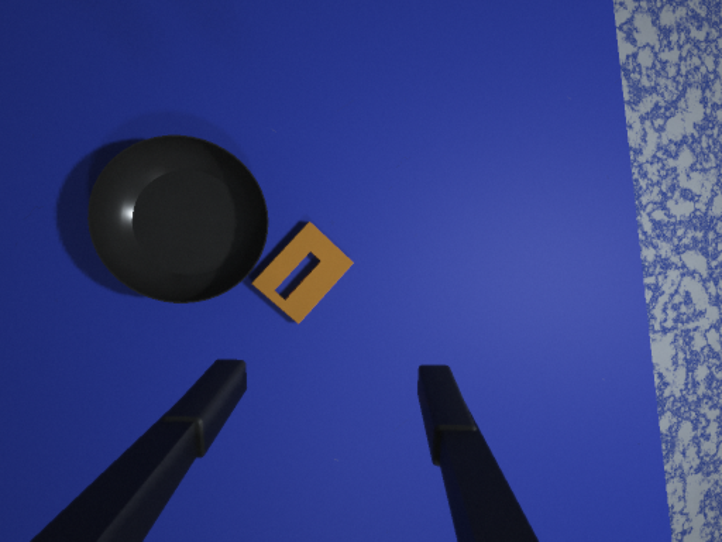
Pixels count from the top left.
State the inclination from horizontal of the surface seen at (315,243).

0 deg

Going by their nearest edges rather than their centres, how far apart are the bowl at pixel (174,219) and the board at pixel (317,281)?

1.3cm

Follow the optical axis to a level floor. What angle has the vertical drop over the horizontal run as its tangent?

77 deg

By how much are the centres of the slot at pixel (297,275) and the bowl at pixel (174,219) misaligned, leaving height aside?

8.6cm

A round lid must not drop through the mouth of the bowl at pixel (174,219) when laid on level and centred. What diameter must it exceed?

10.9cm

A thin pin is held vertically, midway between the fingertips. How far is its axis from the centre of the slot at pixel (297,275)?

1.5cm

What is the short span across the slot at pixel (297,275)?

1.1cm

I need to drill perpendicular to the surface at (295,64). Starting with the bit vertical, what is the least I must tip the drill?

0 deg

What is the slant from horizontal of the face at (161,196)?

0 deg

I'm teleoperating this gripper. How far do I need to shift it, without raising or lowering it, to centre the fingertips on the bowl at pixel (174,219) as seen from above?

9.0cm

